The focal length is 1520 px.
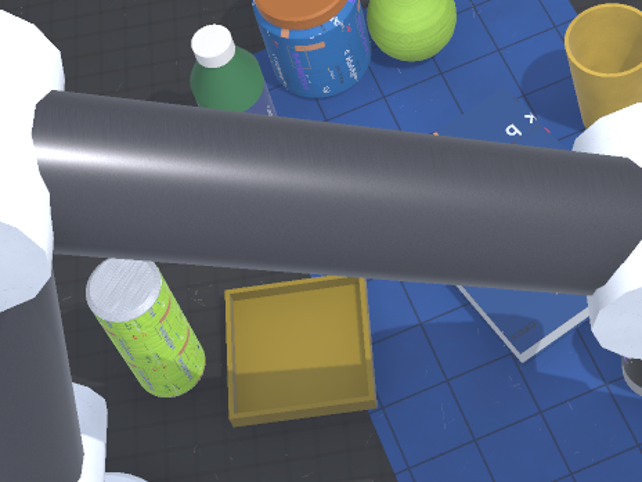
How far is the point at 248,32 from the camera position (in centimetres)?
129.5

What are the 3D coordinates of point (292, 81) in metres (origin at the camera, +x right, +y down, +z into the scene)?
(-0.023, -0.129, 1.229)

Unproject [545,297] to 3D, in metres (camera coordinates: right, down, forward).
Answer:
(0.163, 0.041, 1.096)

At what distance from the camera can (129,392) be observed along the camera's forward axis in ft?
3.751

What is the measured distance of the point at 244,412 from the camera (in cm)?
111.4

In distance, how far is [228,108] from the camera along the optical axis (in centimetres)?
113.9

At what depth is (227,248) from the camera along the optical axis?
2.121 ft

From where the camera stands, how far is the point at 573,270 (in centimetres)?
70.1

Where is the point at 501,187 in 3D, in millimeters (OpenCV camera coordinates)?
(81, -24, 679)

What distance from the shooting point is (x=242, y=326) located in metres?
1.150

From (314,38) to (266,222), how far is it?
550 millimetres

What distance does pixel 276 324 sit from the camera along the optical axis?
1.145 m

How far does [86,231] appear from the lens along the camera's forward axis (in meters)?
0.624
